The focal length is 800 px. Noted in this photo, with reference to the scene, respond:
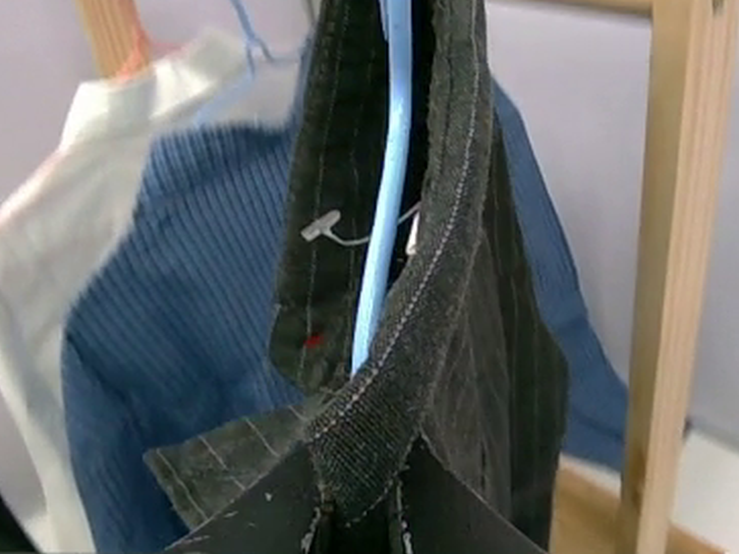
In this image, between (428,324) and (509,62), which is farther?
(509,62)

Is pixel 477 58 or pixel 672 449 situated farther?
pixel 672 449

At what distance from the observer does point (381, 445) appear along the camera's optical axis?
104mm

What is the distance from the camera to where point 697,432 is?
84.5 centimetres

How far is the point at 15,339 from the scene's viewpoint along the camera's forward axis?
0.621 metres

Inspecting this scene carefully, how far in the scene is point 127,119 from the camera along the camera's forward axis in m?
0.629

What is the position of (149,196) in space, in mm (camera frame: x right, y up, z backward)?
(-143, 52, -526)

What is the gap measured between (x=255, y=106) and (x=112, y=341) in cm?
24.4

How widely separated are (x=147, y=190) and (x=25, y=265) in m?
0.158

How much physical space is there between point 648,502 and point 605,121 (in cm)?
41.7

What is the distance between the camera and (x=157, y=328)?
0.559 meters

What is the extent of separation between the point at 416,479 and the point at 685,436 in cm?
82.7

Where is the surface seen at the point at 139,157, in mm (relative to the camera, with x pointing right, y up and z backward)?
(-184, 95, -644)

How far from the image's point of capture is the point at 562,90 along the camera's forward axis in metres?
0.802

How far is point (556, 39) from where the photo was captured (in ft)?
2.546

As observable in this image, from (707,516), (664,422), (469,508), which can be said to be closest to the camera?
(469,508)

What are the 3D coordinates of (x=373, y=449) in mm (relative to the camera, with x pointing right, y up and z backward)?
(1, -22, -103)

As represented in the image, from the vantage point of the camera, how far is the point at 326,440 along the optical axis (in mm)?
102

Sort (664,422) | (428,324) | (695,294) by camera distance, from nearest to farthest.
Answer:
(428,324), (695,294), (664,422)

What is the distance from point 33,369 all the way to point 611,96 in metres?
0.571

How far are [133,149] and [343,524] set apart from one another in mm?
593

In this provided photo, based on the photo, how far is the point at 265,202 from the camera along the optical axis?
0.577 meters

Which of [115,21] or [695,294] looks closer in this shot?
[695,294]
